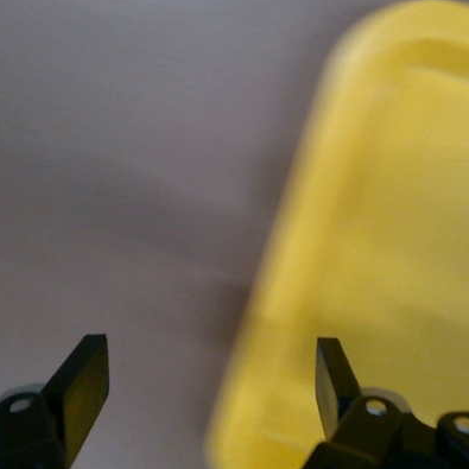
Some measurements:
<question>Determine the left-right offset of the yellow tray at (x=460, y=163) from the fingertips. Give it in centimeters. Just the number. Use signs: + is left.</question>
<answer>-11.1</answer>
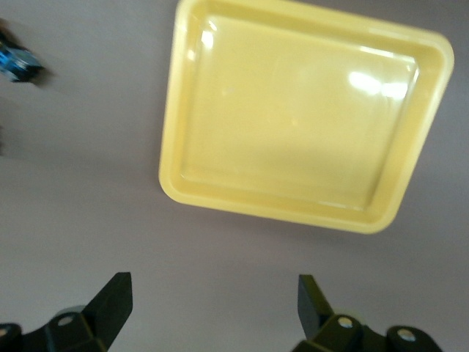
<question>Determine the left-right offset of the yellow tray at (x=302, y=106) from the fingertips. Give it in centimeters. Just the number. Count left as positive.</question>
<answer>-10.1</answer>
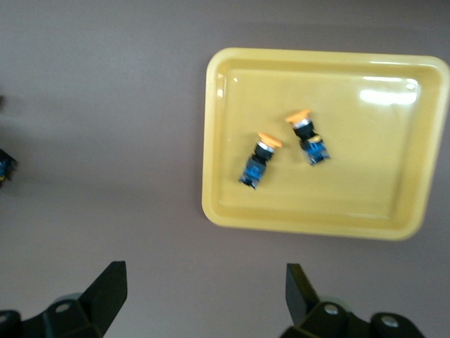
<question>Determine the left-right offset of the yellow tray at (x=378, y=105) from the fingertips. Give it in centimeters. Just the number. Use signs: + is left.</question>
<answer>-23.9</answer>
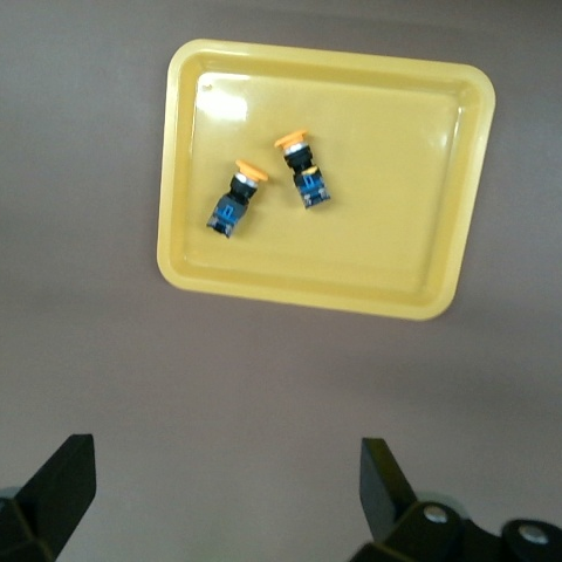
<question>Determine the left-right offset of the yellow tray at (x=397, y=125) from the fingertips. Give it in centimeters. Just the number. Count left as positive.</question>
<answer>-16.1</answer>
